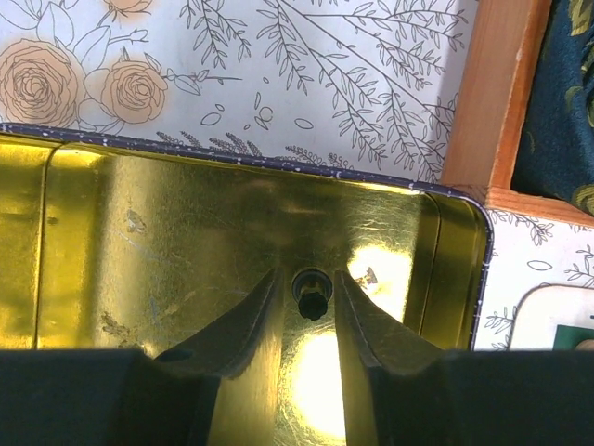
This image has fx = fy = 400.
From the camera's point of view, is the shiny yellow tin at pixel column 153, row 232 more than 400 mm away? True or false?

False

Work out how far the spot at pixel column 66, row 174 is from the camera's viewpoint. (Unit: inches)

6.8 in from the camera.

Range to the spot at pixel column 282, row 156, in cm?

Maybe 17.3 cm.

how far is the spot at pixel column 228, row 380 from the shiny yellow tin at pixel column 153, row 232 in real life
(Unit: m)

Around 0.131 m, point to point.

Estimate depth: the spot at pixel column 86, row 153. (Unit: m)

0.171 m from the camera.

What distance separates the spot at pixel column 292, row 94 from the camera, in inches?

About 6.7 in.

